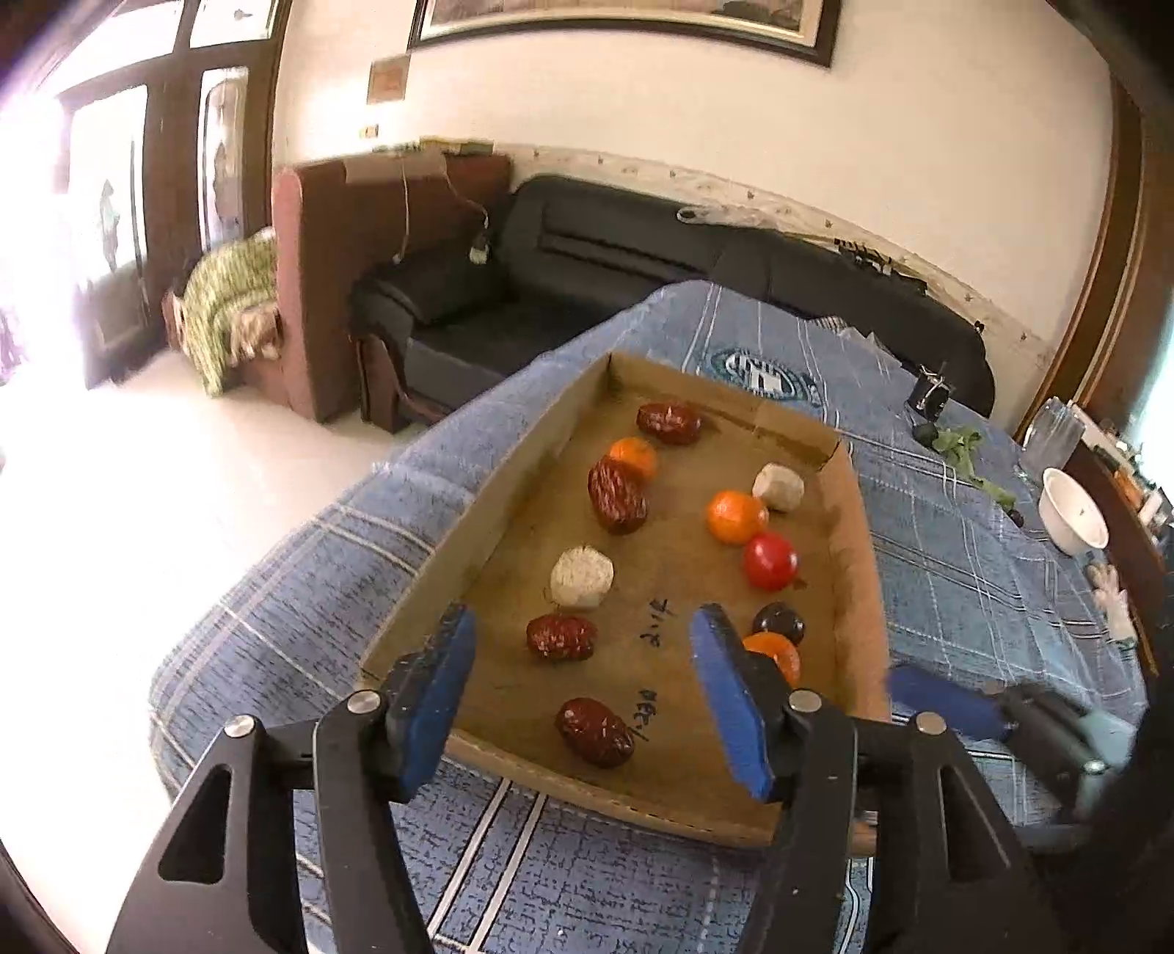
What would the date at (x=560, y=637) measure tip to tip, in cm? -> 2.9 cm.
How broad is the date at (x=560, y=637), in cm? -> 2.0 cm.
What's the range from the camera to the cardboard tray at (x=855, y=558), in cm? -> 23.5 cm.
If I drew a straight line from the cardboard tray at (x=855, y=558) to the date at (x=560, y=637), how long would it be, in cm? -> 18.2 cm.
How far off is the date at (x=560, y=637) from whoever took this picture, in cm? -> 17.7 cm.
